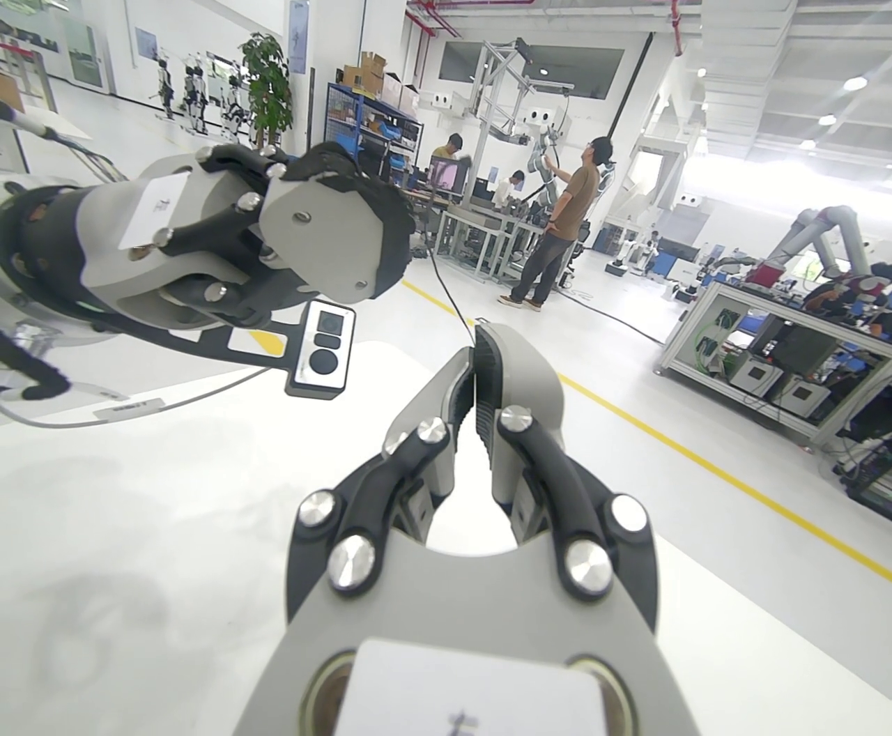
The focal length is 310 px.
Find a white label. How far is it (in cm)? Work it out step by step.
Location: (404, 688)
Endpoints: (348, 687), (598, 687)
Size in pixels = 598 − 348 = 250 px
Actual size ≈ 3.4 cm
Depth = focal length × actual size ÷ size in pixels = 310 × 3.4 ÷ 250 = 4.2 cm
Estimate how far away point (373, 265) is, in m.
0.138
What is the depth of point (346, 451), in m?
0.415
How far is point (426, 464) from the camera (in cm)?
7.8
